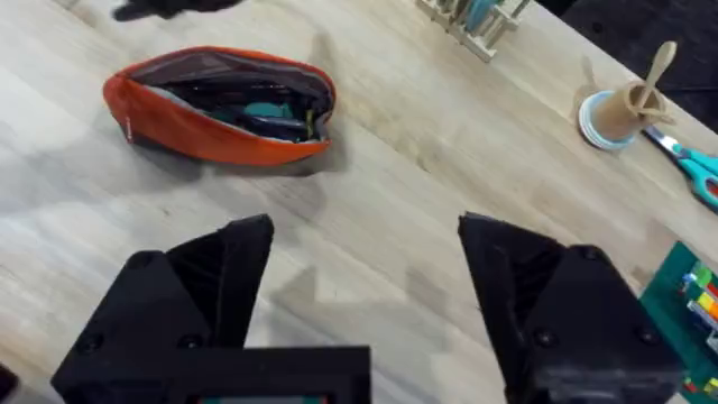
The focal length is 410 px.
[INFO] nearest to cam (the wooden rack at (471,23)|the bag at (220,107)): The bag
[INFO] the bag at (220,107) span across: 11.3 cm
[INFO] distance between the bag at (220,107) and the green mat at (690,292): 61.2 cm
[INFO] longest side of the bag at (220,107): 22.4 cm
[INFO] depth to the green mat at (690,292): 51.8 cm
